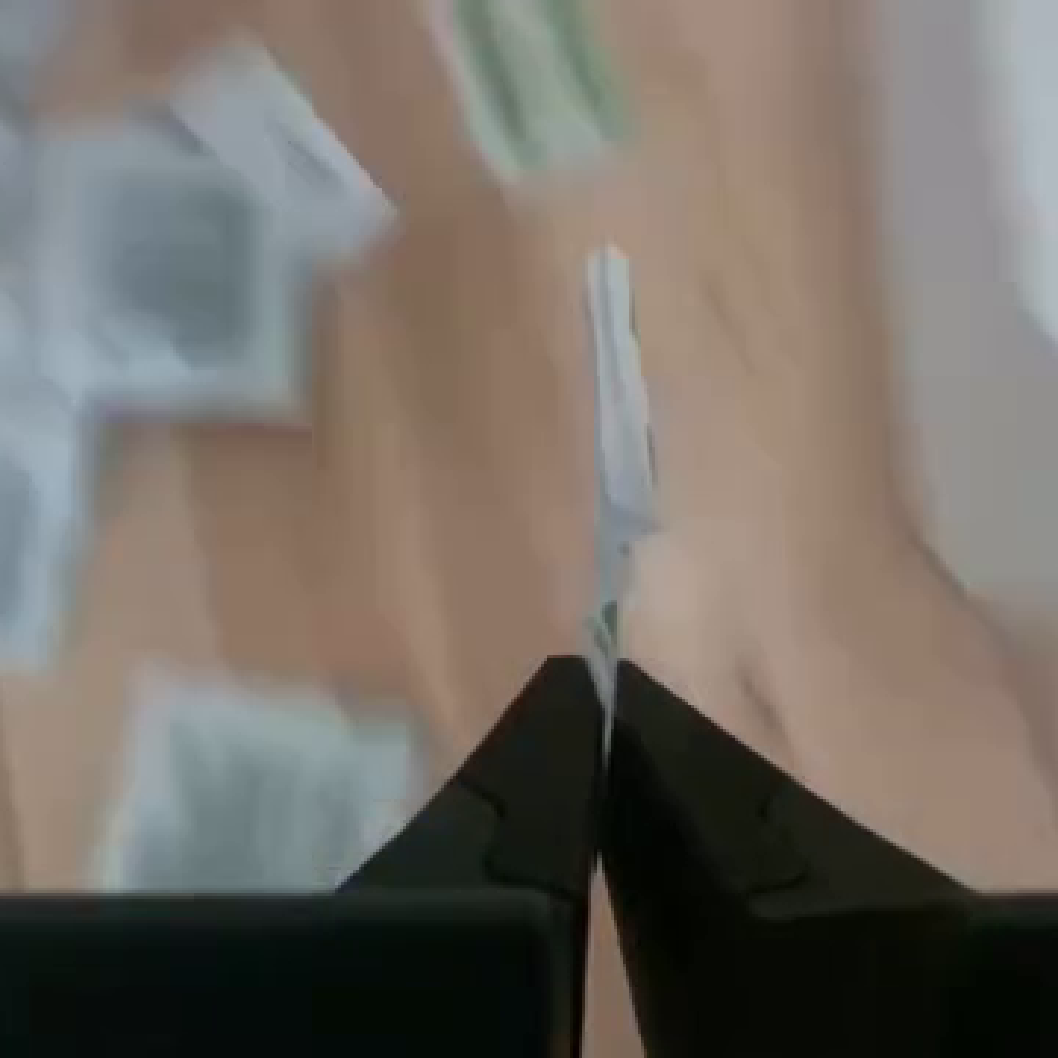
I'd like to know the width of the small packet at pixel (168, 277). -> around 5.5 centimeters
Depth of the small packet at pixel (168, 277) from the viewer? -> around 20.2 centimeters
